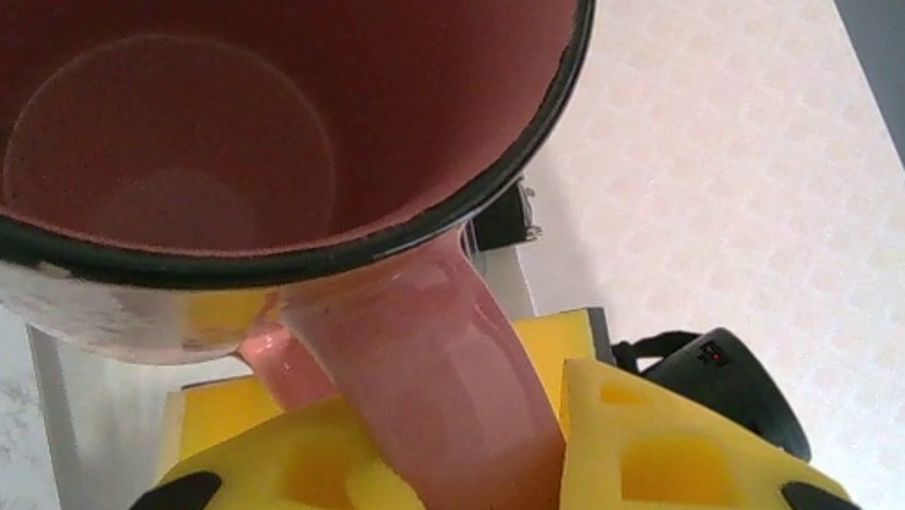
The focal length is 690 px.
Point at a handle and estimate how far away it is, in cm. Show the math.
Position in the image: (415, 342)
Edges: (380, 450), (531, 366)
Size in the image = √((531 - 380)² + (450 - 366)²) = 173 px
Actual size ≈ 1.8 cm
Depth = focal length × actual size / size in the image = 690 × 1.8 / 173 = 7.2 cm
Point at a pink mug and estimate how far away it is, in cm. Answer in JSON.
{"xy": [262, 14], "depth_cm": 13.3}
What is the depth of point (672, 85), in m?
0.796
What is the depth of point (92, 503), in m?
0.671
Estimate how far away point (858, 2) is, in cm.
302.5
